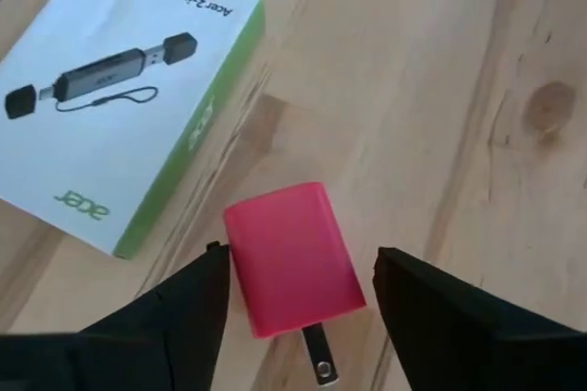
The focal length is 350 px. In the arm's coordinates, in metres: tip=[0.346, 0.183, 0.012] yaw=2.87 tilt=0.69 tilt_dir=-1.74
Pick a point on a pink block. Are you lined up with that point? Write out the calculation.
Pink block: at (294, 259)
Where the gripper would land if it went straight down: (306, 255)
Offset right in the picture ≈ -0.004 m
Offset up in the picture ≈ -0.002 m
Picture right, in the arm's axes = (cos(yaw), sin(yaw)) = (cos(2.87), sin(2.87)) = (-0.963, 0.268)
Picture up, in the arm's axes = (-sin(yaw), cos(yaw)) = (-0.268, -0.963)
Move = offset right × picture right + offset up × picture up = -0.004 × (-0.963, 0.268) + (-0.002) × (-0.268, -0.963) = (0.004, 0.001) m
Target = tip + move = (0.346, 0.183) + (0.004, 0.001) = (0.350, 0.184) m
Distance to move = √(0.004² + 0.001²) = 0.004 m
Lined up (within 0.02 m)? 0.004 < 0.02, so yes
